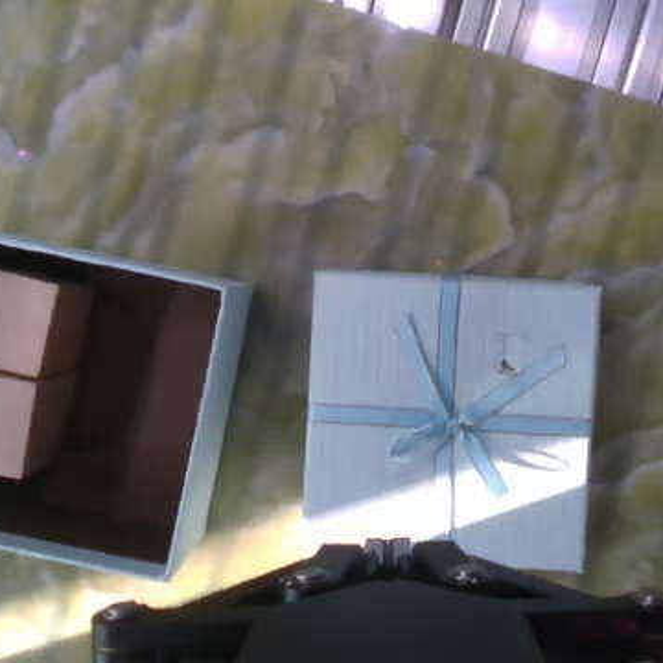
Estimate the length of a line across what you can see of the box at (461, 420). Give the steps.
True span ≈ 13.9 cm
Edge pixels: (310, 411), (590, 428)
Apparent span = √((590 − 310)² + (428 − 411)²) = 281 px
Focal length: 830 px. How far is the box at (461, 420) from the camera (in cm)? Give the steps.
Distance = focal length × true span ÷ apparent span = 830 × 13.9 ÷ 281 = 41.1 cm
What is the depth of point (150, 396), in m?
0.446
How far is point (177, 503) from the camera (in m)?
0.450
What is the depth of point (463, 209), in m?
0.438
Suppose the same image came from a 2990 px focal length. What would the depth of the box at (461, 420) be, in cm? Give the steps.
Distance = focal length × true span ÷ apparent span = 2990 × 13.9 ÷ 281 = 147.9 cm
